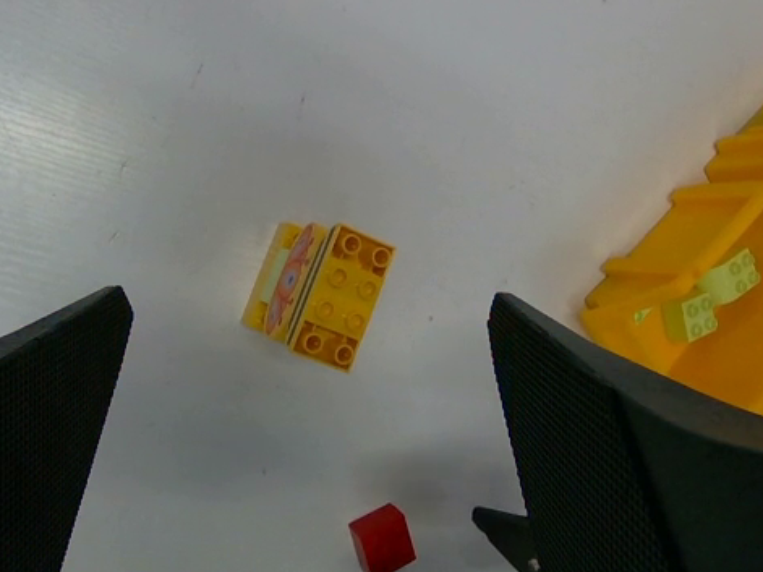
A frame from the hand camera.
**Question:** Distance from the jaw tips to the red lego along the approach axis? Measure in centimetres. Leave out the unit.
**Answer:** 1.7

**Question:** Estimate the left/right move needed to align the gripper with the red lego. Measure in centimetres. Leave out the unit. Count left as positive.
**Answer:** -3.8

